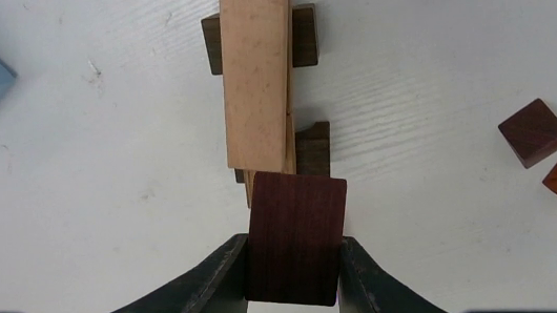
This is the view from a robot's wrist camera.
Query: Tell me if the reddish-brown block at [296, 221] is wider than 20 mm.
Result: yes
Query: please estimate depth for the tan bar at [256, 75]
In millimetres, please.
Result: The tan bar at [256, 75] sits about 198 mm away.
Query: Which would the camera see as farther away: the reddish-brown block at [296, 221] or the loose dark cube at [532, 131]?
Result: My answer is the loose dark cube.
